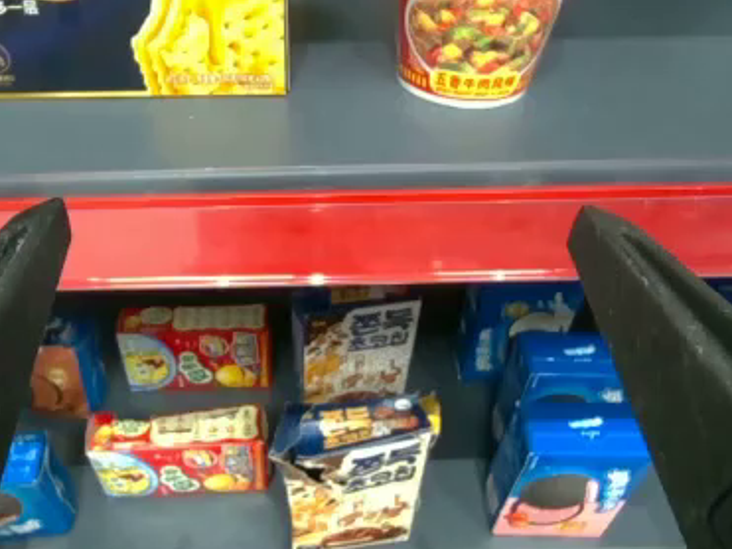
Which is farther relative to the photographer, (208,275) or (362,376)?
(362,376)

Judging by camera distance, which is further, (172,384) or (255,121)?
(172,384)

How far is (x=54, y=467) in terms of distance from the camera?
1.703 ft

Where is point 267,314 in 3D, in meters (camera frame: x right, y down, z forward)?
(-0.091, 0.036, 0.594)

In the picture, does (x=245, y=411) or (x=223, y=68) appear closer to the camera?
(x=223, y=68)

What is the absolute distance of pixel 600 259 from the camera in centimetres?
12.2

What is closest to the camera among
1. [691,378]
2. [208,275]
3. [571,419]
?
[691,378]

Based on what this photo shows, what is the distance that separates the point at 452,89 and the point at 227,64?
106mm

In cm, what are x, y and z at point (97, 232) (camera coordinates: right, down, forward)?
(-10.9, -1.7, 25.3)

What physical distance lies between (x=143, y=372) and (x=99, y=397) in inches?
1.86

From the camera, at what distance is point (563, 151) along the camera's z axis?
30.0 centimetres

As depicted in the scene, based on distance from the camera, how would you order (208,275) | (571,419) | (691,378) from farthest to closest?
1. (571,419)
2. (208,275)
3. (691,378)

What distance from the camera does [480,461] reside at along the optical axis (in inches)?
24.50

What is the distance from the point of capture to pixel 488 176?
28.6 centimetres

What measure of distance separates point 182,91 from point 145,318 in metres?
0.326

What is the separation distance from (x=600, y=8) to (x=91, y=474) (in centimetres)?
54.5

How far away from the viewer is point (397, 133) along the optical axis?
30.0 cm

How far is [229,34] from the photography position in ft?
0.950

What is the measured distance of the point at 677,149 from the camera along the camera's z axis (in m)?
0.310

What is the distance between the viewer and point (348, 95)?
1.057 feet

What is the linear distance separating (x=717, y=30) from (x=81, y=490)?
0.590 meters

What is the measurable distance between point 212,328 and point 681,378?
1.698 ft

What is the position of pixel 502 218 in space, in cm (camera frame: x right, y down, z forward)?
(5.5, -2.3, 28.2)
